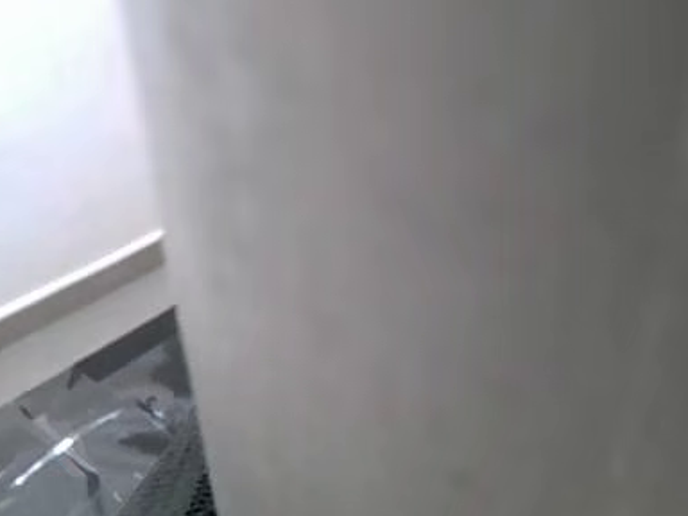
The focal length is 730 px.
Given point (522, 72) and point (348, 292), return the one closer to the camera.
point (522, 72)

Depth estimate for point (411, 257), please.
around 0.062 m

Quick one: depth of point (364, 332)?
around 0.059 m

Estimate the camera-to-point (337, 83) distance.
around 0.064 m

